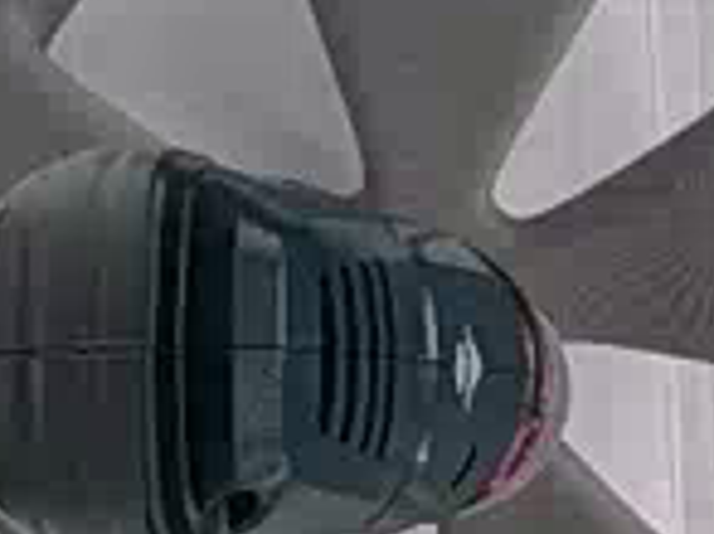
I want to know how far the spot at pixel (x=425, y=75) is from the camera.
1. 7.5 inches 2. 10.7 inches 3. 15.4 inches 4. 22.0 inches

2

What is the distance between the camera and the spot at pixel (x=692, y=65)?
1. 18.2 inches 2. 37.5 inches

2

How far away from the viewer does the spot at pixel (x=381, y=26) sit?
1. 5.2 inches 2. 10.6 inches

2

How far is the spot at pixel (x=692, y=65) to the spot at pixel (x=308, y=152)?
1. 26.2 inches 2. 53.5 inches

1

